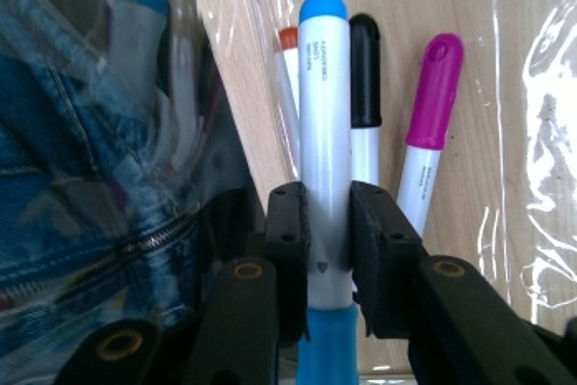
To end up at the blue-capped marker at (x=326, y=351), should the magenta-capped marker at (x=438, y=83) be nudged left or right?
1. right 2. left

2

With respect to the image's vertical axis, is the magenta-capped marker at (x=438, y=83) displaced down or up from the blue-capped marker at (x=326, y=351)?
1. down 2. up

2

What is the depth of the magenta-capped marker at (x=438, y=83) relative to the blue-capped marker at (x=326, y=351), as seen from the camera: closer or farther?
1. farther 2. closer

1

